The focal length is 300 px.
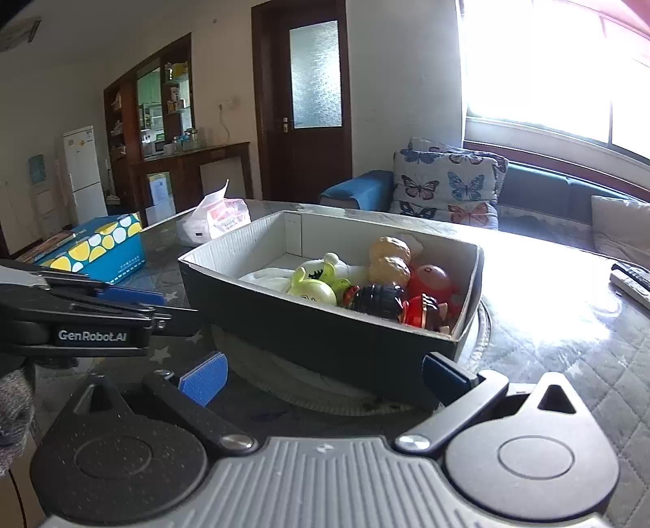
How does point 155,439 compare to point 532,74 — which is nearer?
point 155,439

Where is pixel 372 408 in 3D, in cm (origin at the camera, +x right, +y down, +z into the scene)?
(3.6, 9.7, 21.8)

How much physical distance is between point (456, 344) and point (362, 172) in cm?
221.1

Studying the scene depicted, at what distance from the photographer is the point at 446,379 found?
0.099 meters

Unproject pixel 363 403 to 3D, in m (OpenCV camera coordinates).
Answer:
(0.029, 0.095, 0.222)

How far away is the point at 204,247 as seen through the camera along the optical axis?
0.325m

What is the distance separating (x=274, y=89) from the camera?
7.955ft

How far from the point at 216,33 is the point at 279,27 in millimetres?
682

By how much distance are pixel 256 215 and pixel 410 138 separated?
4.843 feet

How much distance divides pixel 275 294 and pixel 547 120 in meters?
2.933

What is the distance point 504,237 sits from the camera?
1.723 feet

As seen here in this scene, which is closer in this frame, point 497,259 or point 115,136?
point 497,259

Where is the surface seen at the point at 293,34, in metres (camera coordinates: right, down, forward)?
(-0.303, -2.329, 2.127)

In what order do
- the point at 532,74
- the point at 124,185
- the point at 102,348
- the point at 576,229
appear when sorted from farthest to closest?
1. the point at 124,185
2. the point at 532,74
3. the point at 576,229
4. the point at 102,348

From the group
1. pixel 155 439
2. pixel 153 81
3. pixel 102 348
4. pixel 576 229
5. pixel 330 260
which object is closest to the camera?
pixel 155 439

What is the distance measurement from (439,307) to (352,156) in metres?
2.161

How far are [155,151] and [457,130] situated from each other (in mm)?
4807

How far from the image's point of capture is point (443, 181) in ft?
5.075

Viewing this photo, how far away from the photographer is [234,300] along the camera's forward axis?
265 millimetres

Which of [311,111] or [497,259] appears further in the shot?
[311,111]

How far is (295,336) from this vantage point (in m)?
0.243

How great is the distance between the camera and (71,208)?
312.9cm

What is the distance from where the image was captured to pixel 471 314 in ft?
0.657
